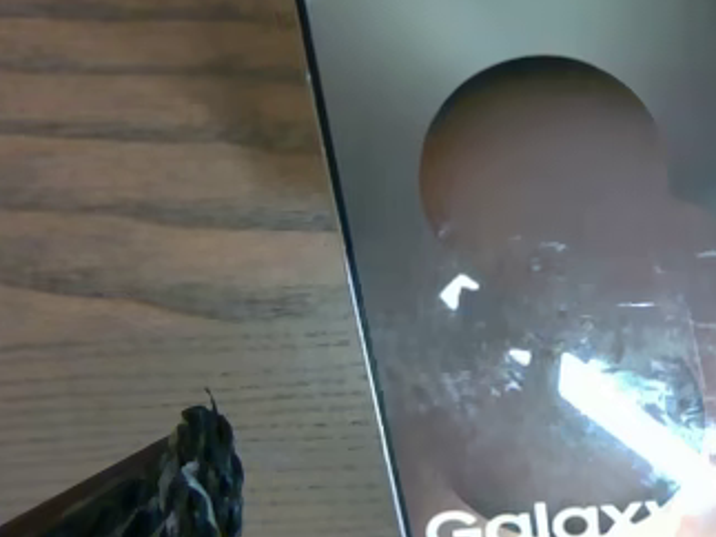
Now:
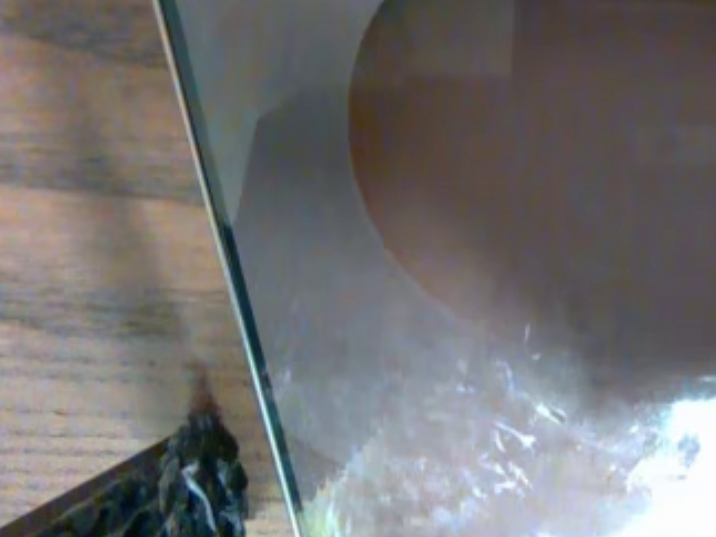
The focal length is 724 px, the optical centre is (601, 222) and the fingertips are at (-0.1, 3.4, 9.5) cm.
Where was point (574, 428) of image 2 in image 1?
[550, 344]
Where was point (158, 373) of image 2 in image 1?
[290, 341]
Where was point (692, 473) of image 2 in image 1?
[620, 367]
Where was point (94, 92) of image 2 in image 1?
[262, 171]
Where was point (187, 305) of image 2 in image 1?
[311, 294]
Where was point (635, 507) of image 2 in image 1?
[587, 393]
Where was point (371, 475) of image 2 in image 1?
[426, 393]
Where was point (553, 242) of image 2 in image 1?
[529, 236]
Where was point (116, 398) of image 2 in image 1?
[261, 360]
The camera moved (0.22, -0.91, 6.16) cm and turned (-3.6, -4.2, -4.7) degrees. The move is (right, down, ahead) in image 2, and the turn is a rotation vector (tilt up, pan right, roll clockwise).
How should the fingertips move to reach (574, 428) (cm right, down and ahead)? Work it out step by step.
Same point in image 1: (550, 344)
Lens distortion: small
Without the rotation = (550, 344) rotated by (3.6, 4.2, 4.7) degrees = (595, 295)
Disparity in y = 295 − 428 = -133 px
Pixels from centre = 295 − 222 = 73 px
Depth = (focal length × move down − pixels from centre × move ahead) ÷ disparity = (724 × (-0.91) − 73 × 6.16) ÷ (-133) = (-658.84 − 449.68) ÷ (-133) = -1108.52 ÷ (-133) = 8.3 cm
Right of the camera = (x − centre x) × depth ÷ focal length = (574 − 601) × 8.3 ÷ 724 = -0.3 cm
Down from the camera = (y − centre y) × depth ÷ focal length = (428 − 222) × 8.3 ÷ 724 = 2.4 cm
Offset = (right, down, depth) − fingertips = (-0.3, 2.4, 8.3) − (-0.1, 3.4, 9.5) = (-0.2, -1.0, -1.2) cm
Between the fingers? maybe
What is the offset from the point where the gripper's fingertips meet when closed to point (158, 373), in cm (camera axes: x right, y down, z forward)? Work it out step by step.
Same point in image 1: (290, 341)
Lens distortion: small
Without the rotation = (290, 341) rotated by (3.6, 4.2, 4.7) degrees = (346, 269)
Disparity in x = 346 − 158 = 188 px
Pixels from centre = 346 − 601 = -255 px
Depth = (focal length × move right − pixels from centre × move ahead) ÷ disparity = (724 × 0.22 − (-255) × 6.16) ÷ 188 = (159.28 − (-1570.8)) ÷ 188 = 1730.08 ÷ 188 = 9.2 cm
Right of the camera = (x − centre x) × depth ÷ focal length = (158 − 601) × 9.2 ÷ 724 = -5.6 cm
Down from the camera = (y − centre y) × depth ÷ focal length = (373 − 222) × 9.2 ÷ 724 = 1.9 cm
Offset = (right, down, depth) − fingertips = (-5.6, 1.9, 9.2) − (-0.1, 3.4, 9.5) = (-5.5, -1.5, -0.3) cm
Between the fingers? no
